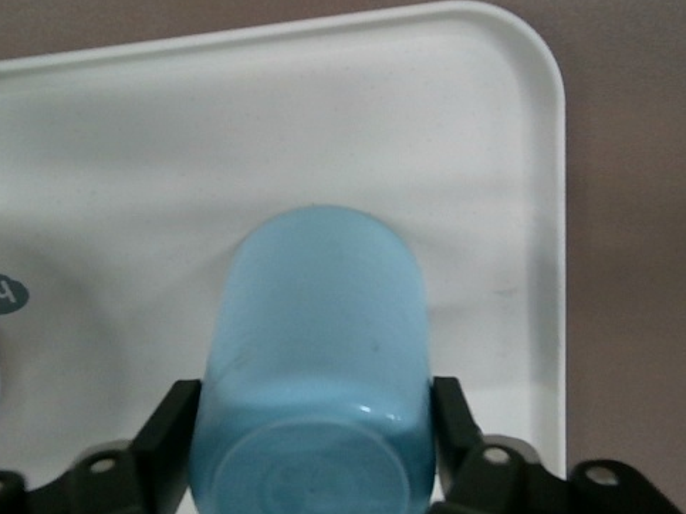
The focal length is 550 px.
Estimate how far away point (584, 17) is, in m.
0.173
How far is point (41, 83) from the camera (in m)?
0.172
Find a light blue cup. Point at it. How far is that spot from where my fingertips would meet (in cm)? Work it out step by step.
Where the fingertips would meet: at (317, 401), depth ≈ 16.4 cm
Light blue cup: at (314, 436), depth ≈ 11.7 cm
Ahead = object depth - fingertip depth = 11.7 - 16.4 = -4.7 cm
Right of the fingertips ≈ 0.2 cm
Down from the fingertips ≈ -1.0 cm
Total distance = sqrt(ahead^2 + right^2 + down^2) = sqrt((-4.7)^2 + 0.2^2 + (-1.0)^2) = 4.8 cm
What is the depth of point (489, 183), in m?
0.186
